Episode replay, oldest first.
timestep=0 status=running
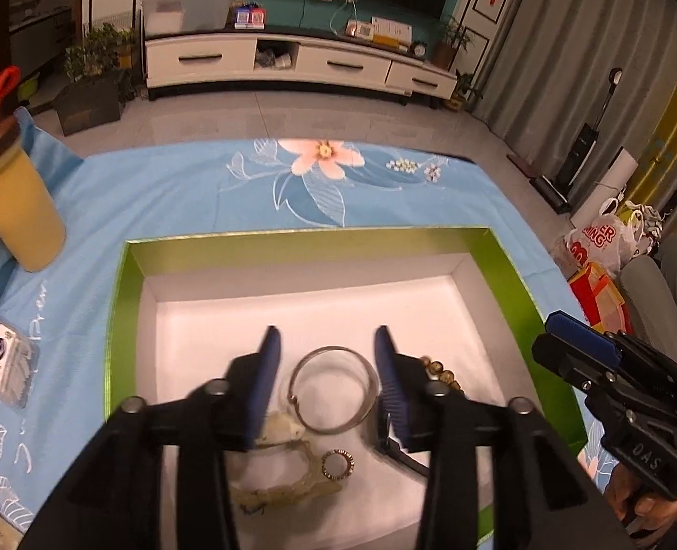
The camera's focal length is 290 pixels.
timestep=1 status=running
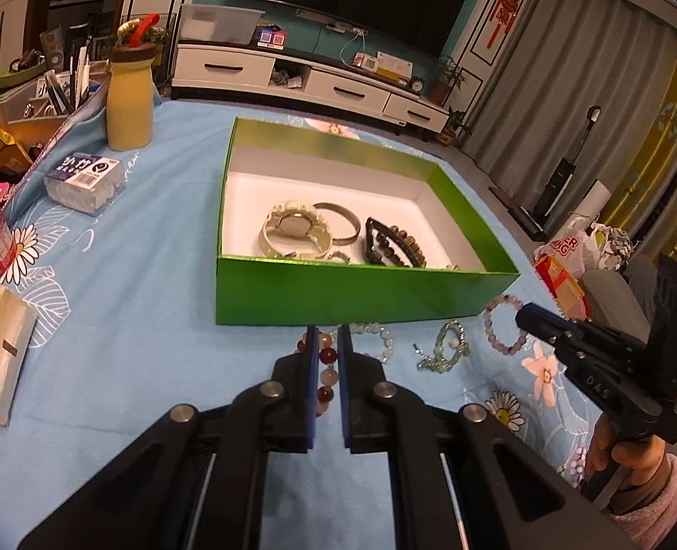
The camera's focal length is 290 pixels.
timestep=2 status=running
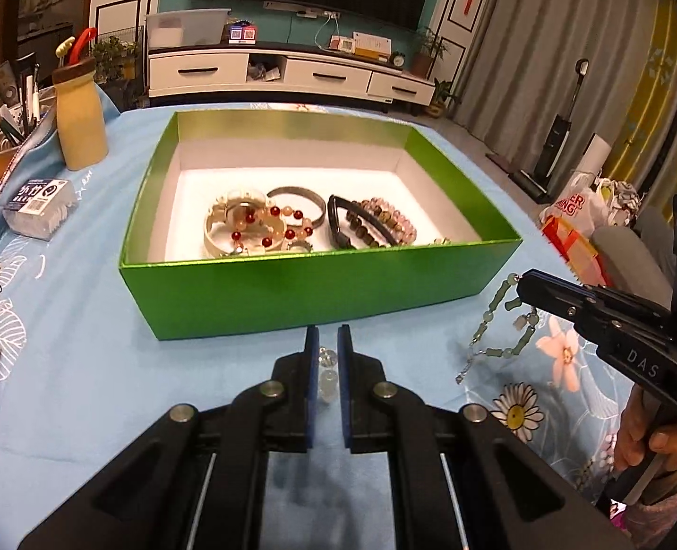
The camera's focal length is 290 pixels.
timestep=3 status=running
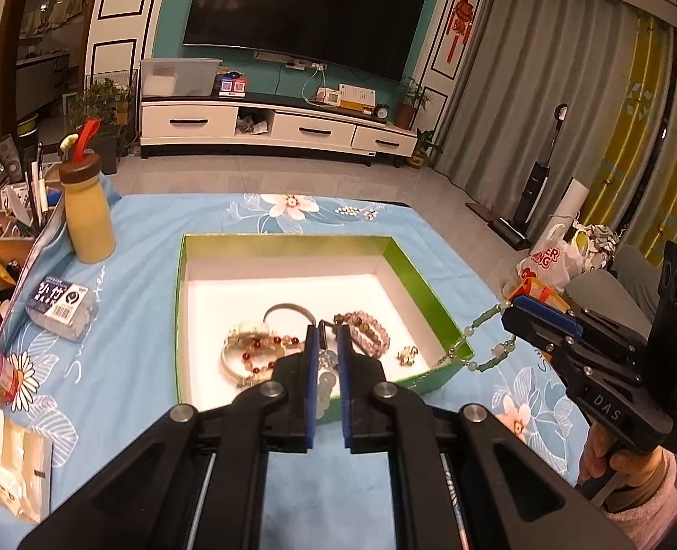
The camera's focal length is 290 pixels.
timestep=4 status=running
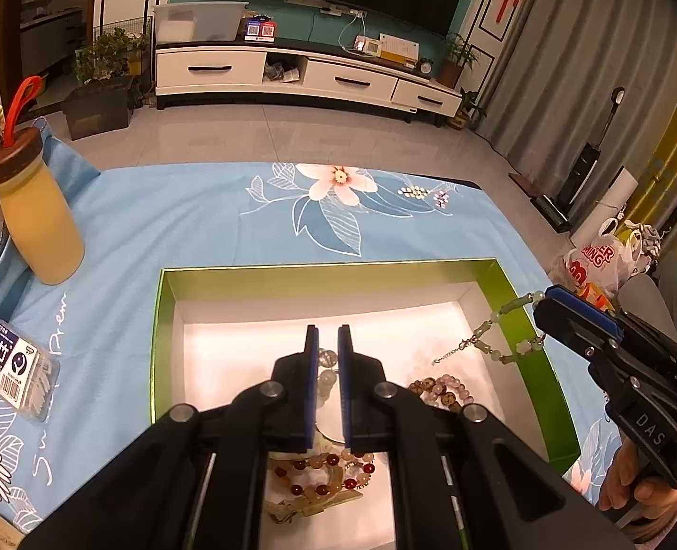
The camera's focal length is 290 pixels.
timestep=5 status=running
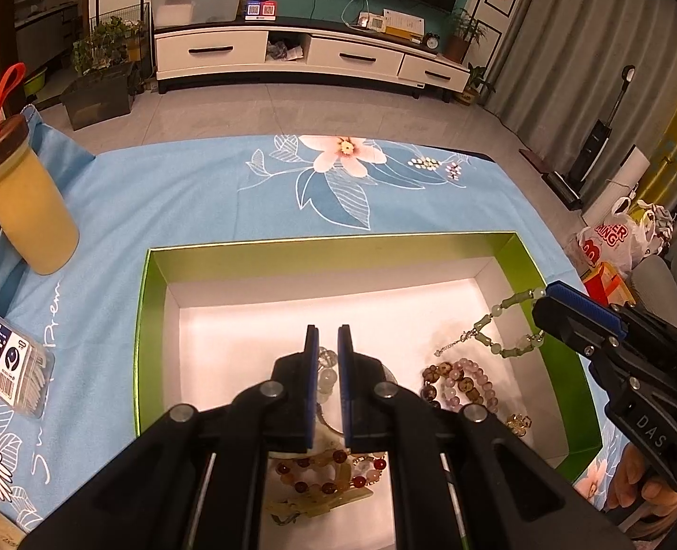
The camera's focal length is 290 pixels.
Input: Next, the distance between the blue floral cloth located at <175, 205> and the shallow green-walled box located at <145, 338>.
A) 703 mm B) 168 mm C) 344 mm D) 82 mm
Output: B
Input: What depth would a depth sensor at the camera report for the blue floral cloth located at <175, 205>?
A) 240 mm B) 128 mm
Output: A
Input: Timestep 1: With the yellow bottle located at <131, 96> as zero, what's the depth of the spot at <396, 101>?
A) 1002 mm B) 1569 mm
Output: B
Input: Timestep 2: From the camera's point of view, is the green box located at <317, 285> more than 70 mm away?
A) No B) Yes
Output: B
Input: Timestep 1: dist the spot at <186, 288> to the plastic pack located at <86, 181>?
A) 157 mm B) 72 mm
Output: A
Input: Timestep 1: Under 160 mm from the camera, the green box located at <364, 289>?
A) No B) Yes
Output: A
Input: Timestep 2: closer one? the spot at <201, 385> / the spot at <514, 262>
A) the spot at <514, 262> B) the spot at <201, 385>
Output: B
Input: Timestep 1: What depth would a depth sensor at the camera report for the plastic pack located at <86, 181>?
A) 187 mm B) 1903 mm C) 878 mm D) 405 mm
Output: A
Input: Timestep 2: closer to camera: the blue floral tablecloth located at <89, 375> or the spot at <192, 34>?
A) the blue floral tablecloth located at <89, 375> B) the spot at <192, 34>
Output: A
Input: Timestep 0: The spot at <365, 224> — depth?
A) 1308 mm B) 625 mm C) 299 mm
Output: C
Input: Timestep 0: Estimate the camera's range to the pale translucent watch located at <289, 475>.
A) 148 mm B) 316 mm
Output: A
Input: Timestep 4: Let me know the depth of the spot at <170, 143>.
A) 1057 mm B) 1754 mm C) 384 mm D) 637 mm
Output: A
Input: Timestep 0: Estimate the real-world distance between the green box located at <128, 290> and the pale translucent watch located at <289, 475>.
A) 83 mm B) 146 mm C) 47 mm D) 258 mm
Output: B
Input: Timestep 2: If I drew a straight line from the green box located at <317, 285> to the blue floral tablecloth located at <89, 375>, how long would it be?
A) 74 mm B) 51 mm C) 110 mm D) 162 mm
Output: D
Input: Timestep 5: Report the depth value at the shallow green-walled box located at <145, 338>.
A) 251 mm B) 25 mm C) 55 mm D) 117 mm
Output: D
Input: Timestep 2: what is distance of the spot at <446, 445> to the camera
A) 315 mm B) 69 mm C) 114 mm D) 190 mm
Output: B
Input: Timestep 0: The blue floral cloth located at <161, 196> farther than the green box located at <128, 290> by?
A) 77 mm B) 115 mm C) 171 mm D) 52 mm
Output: B
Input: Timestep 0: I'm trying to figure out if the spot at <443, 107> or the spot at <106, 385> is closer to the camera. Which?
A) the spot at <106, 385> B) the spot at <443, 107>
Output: A
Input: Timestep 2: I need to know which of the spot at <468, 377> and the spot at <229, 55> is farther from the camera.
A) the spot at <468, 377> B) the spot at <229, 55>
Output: B
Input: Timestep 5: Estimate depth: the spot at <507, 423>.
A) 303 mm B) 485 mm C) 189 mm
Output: C
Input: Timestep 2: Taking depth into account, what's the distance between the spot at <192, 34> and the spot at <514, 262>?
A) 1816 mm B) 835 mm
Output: A
